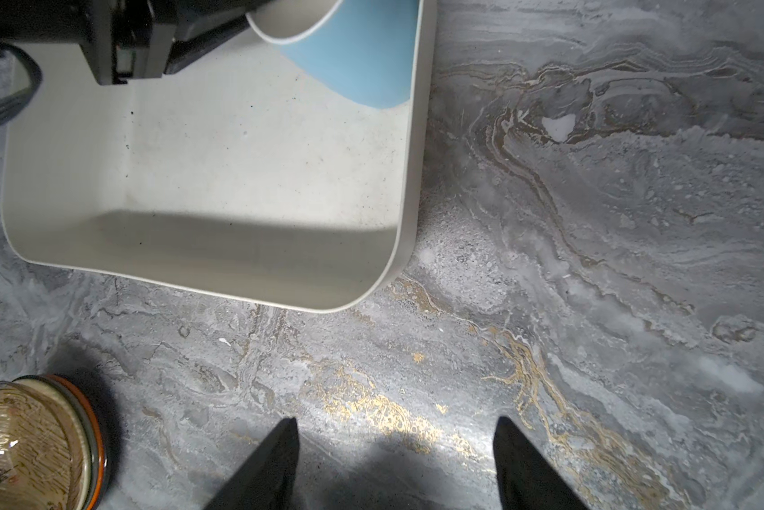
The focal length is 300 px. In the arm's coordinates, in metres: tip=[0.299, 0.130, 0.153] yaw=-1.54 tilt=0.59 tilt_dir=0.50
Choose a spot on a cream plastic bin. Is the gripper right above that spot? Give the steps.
Cream plastic bin: pixel (216, 179)
Going straight down, the gripper lands at: (446, 343)
Gap right in the picture ≈ -0.218 m
Gap up in the picture ≈ 0.138 m
Picture right, in the arm's axes = (cos(yaw), sin(yaw)) = (cos(-1.54), sin(-1.54)) = (0.031, -1.000)
Picture up, in the arm's axes = (-sin(yaw), cos(yaw)) = (1.000, 0.031)
Move = gap right × picture right + gap up × picture up = -0.218 × (0.031, -1.000) + 0.138 × (1.000, 0.031) = (0.131, 0.222) m
Target = tip + move = (0.299, 0.130) + (0.131, 0.222) = (0.430, 0.352) m
Length of the move = √(0.131² + 0.222²) = 0.258 m
Lined up (within 0.02 m)? 0.258 ≥ 0.02, so no
